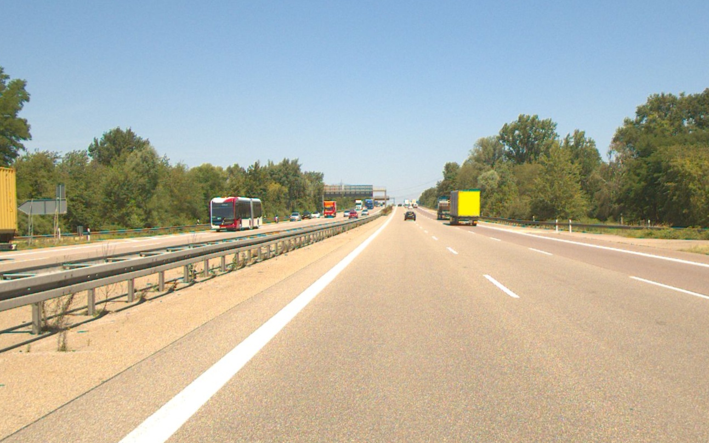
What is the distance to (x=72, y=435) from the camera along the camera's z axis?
6286mm

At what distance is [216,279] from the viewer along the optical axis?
20.6 meters

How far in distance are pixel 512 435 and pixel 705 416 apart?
165cm

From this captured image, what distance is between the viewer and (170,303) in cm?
1547

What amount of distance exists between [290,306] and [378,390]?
23.4 ft

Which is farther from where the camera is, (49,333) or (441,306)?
(441,306)

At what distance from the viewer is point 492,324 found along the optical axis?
480 inches

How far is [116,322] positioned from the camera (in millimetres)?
12745

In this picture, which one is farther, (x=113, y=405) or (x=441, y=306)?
(x=441, y=306)

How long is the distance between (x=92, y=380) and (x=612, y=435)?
475 centimetres

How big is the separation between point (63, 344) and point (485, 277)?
1258 cm

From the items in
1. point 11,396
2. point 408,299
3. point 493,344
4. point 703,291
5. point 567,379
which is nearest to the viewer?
point 11,396

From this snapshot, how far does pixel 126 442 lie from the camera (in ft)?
19.8

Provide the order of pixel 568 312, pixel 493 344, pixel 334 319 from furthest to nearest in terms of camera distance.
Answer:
pixel 568 312, pixel 334 319, pixel 493 344

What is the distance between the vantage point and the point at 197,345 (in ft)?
34.2

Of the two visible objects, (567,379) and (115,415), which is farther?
(567,379)

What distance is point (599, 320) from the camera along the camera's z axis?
42.2 ft

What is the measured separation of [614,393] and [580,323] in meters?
4.90

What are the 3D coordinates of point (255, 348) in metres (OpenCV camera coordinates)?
(-1.12, 1.37, 10.20)

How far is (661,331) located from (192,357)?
20.2ft

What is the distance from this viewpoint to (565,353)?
983cm

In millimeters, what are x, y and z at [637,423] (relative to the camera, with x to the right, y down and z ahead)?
(2095, 1428, 6441)

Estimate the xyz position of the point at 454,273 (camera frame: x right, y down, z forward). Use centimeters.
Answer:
(256, 128, 2262)
